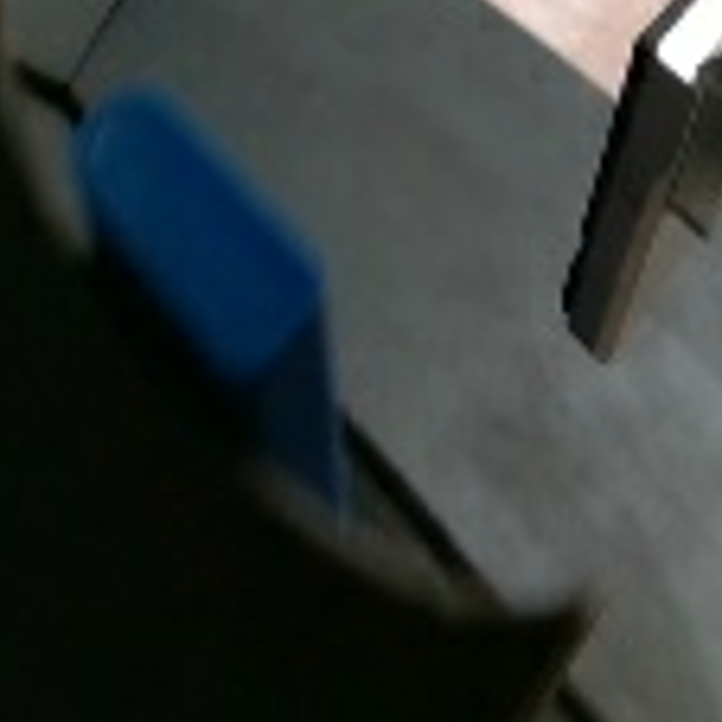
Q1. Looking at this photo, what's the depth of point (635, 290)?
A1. Somewhere near 12.7 cm.

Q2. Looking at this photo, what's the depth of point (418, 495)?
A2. Somewhere near 35.2 cm.

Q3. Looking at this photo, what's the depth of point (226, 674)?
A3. Somewhere near 11.6 cm.

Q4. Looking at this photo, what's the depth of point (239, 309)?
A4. Somewhere near 11.6 cm.

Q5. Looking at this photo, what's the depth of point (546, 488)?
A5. Somewhere near 35.7 cm.

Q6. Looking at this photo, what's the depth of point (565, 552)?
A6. Somewhere near 34.5 cm.

